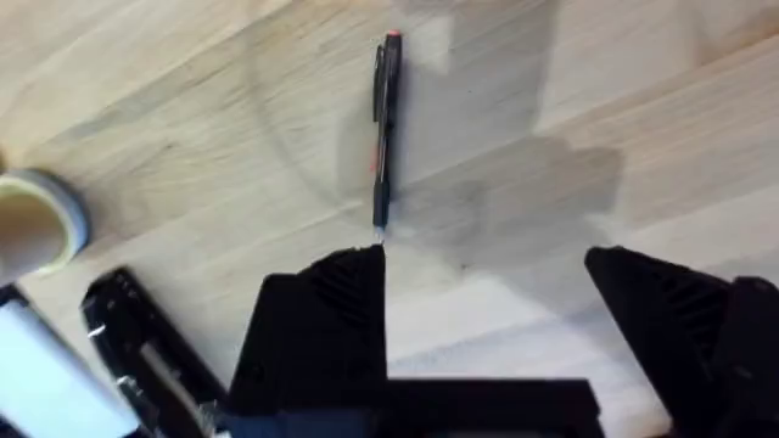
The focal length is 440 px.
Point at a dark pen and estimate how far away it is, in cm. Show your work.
Location: (384, 128)
Edges: (375, 228), (390, 31)
Size in pixels = √((390 - 375)² + (228 - 31)²) = 198 px
Actual size ≈ 12.9 cm
Depth = focal length · actual size / size in pixels = 440 · 12.9 / 198 = 28.7 cm
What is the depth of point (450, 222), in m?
0.317
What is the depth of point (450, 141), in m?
0.294
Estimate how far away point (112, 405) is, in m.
0.453
